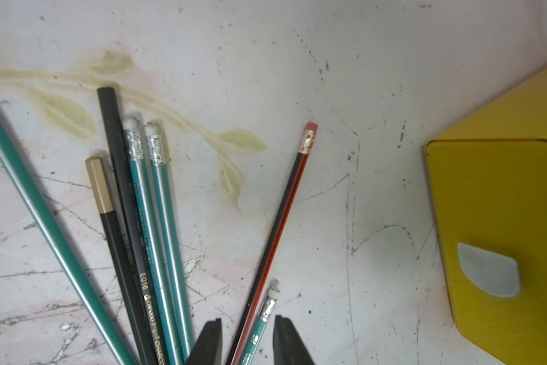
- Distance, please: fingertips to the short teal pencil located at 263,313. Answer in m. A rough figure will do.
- about 0.08 m
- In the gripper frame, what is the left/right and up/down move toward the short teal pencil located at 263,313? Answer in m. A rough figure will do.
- right 0.01 m; down 0.06 m
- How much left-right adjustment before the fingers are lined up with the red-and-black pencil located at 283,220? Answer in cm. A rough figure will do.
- right 2 cm
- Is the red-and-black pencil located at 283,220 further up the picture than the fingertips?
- yes
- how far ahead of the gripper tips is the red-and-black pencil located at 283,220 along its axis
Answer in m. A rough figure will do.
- about 0.08 m
